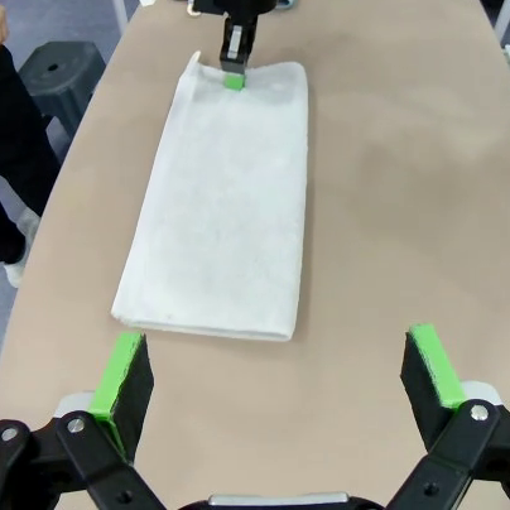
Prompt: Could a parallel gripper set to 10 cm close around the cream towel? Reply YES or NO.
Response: NO.

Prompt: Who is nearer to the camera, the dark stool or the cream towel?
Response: The cream towel.

